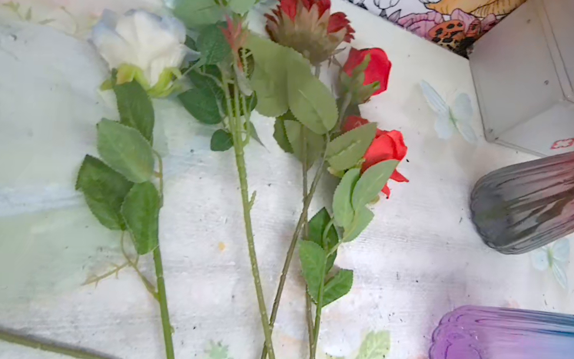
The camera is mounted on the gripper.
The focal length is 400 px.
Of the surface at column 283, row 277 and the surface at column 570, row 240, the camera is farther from the surface at column 570, row 240.
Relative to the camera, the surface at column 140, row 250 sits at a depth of 298 mm.
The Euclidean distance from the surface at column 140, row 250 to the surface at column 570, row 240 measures 615 mm.
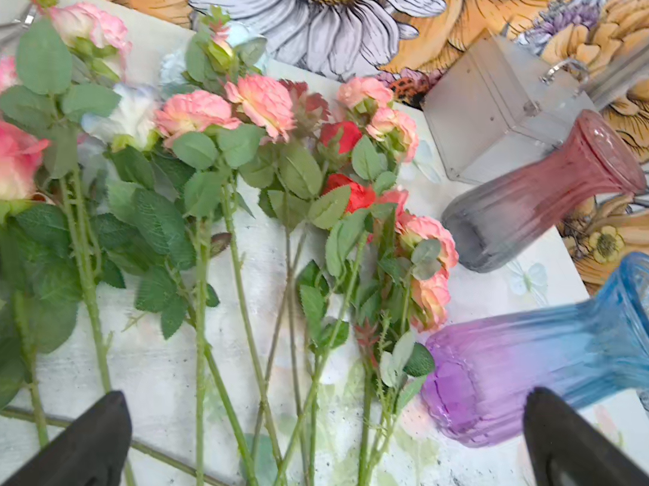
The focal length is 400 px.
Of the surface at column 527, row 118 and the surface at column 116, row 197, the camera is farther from the surface at column 527, row 118.
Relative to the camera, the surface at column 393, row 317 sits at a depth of 403 mm.
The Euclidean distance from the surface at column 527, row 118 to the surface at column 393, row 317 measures 329 mm.
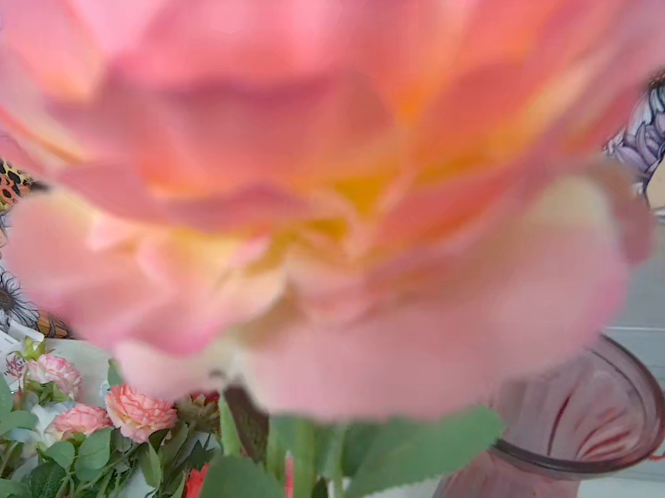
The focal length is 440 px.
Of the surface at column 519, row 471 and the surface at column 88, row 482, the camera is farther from the surface at column 88, row 482.
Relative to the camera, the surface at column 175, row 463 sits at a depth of 401 mm.
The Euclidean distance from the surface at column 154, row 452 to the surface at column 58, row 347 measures 323 mm.
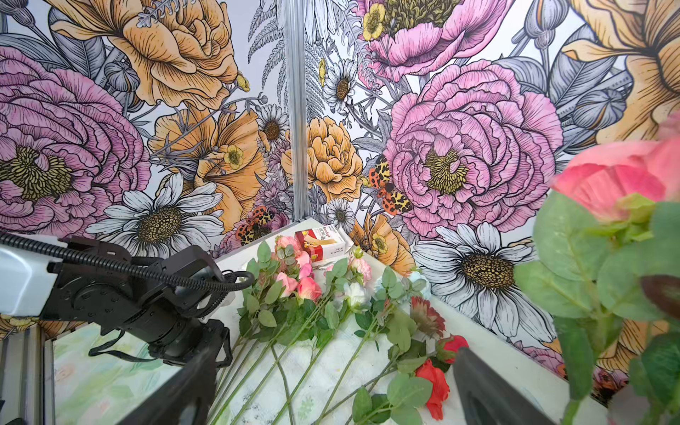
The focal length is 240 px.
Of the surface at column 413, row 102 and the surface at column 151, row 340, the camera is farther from the surface at column 413, row 102.
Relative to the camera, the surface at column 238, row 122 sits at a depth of 643 mm.
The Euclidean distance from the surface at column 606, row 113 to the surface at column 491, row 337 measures 446 mm.
